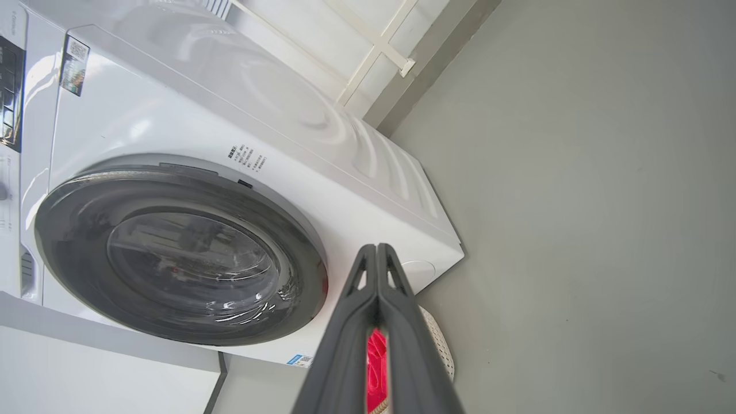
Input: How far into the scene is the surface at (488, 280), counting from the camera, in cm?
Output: About 52.3 centimetres from the camera.
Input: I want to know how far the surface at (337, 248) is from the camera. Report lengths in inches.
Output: It's 20.5 inches away.
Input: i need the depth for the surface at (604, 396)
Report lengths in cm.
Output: The camera is 32.1 centimetres from the surface at (604, 396).
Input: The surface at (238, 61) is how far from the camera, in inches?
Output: Somewhere near 20.6 inches.
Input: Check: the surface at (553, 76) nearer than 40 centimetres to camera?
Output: no
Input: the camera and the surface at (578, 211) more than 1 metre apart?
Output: no
